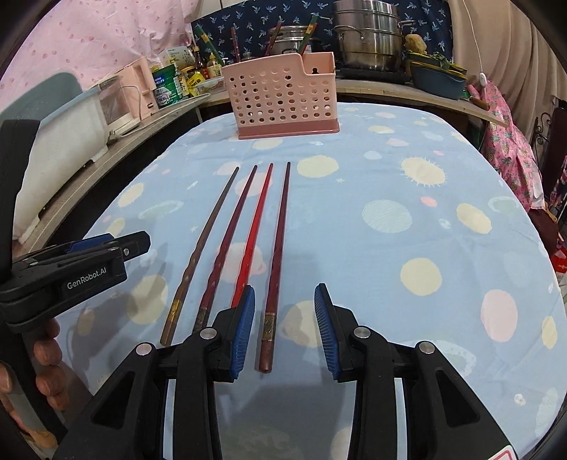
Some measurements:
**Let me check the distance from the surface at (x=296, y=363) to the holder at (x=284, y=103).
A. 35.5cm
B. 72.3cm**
A

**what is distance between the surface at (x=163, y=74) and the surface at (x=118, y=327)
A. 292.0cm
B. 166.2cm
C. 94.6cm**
C

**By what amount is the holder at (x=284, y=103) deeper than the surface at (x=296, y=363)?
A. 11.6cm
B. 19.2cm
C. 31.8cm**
B

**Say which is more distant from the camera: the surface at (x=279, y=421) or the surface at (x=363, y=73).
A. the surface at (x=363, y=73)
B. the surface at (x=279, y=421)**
A

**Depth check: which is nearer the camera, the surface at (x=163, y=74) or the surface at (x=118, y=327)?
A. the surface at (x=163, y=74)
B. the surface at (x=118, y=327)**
B

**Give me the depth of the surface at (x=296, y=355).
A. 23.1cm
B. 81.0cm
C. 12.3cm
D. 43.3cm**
C

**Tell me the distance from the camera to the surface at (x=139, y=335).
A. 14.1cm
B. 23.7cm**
A

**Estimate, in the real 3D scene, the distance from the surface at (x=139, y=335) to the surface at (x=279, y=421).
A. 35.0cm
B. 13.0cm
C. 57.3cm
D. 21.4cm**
B

